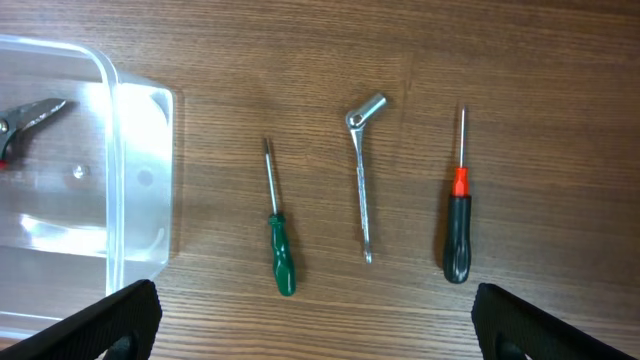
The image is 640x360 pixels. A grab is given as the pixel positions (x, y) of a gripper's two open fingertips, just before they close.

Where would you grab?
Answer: [[260, 255], [303, 249]]

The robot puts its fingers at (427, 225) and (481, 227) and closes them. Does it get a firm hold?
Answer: Yes

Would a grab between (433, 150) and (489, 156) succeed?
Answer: No

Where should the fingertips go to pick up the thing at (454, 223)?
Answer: [[432, 223], [477, 224]]

